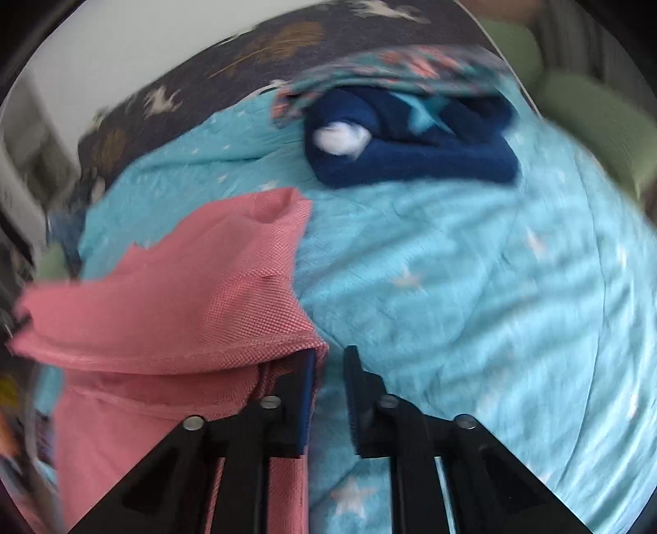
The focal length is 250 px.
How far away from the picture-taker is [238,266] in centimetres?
14.6

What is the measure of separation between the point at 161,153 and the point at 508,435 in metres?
0.967

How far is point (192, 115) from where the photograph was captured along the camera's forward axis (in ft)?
2.083

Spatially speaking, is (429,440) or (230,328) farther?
(230,328)

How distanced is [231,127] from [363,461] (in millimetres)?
704

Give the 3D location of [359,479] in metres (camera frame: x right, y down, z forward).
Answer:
(0.012, 0.081, 0.084)

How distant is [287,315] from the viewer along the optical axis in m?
0.124

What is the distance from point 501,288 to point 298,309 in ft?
0.376

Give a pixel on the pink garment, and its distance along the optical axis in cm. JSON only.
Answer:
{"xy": [185, 288], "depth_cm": 15.6}

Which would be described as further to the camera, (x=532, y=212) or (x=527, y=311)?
(x=532, y=212)

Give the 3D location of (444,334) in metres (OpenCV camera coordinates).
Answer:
(0.057, 0.023, 0.114)

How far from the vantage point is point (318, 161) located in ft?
0.621

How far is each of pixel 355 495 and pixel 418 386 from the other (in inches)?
2.23

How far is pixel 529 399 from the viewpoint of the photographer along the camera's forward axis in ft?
0.271

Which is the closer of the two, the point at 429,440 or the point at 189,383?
the point at 429,440

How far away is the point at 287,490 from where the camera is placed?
3.15 inches

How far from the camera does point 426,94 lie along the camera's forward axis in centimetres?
14.2

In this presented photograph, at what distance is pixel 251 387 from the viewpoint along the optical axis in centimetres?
11.3
